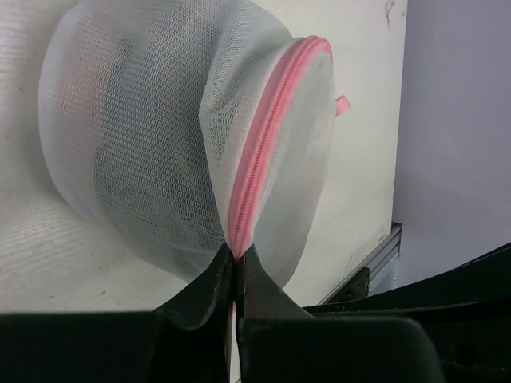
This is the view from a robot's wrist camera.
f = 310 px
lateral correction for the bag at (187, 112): 0.024 m to the left
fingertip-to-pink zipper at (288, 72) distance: 0.080 m
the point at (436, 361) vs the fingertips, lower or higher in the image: lower
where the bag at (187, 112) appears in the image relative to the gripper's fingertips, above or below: above
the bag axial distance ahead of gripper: 0.037 m
